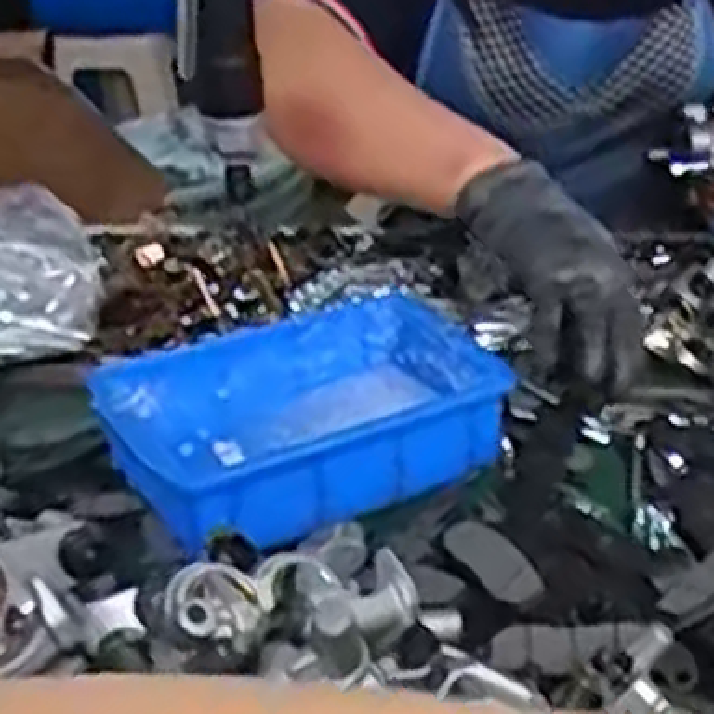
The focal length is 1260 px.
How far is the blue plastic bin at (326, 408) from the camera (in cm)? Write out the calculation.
Edge pixels: (122, 471), (513, 372)
True size ≈ 22.9 cm
Size in pixels = √((513 - 122)² + (471 - 372)²) = 403 px
Depth = focal length × true size / size in pixels = 1260 × 22.9 / 403 = 71.6 cm
